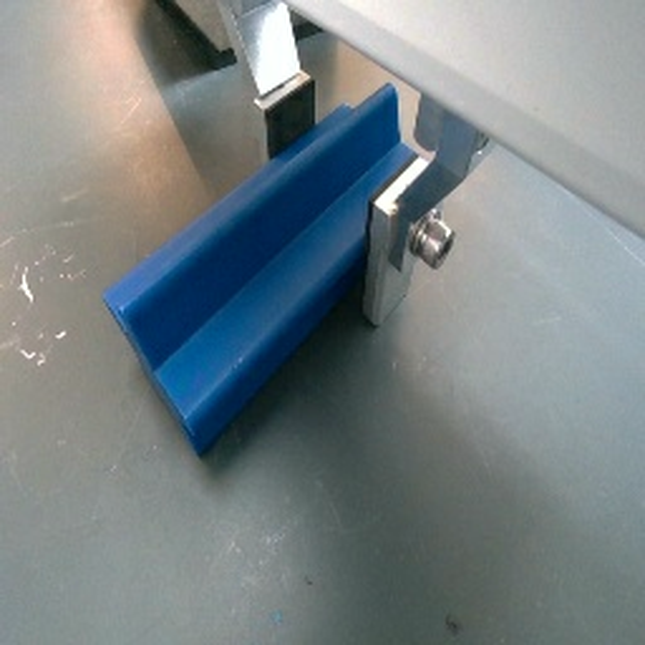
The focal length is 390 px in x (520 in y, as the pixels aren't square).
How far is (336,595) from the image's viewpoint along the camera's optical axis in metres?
0.099

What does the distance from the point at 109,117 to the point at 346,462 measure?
172 mm

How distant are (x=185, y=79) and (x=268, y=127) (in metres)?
0.094

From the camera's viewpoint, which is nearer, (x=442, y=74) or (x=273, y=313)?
(x=442, y=74)

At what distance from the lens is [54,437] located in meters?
0.117

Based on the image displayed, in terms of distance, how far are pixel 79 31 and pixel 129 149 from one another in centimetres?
10.1

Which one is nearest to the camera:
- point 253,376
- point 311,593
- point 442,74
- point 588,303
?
point 442,74

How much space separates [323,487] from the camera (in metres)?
0.111

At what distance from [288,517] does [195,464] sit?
0.030m

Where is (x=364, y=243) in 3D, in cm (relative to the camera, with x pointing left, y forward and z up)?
(-1.8, 14.1, 2.1)

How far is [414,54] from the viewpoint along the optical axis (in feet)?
0.240

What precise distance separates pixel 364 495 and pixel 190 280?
70 mm

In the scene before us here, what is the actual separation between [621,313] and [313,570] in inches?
5.02

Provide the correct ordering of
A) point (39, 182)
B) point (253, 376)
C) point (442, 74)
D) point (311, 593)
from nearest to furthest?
1. point (442, 74)
2. point (311, 593)
3. point (253, 376)
4. point (39, 182)

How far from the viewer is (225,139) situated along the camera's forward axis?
7.24 inches

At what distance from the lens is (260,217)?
13.2cm

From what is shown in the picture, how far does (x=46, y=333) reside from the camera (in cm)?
13.4

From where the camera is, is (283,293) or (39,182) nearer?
(283,293)

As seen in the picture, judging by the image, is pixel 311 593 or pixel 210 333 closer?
pixel 311 593

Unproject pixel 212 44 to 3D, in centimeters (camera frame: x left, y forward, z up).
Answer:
(5.5, 20.9, 11.2)

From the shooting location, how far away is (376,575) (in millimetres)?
101

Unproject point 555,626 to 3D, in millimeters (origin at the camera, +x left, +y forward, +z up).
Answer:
(-59, 96, -56)

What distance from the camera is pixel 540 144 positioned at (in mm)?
62
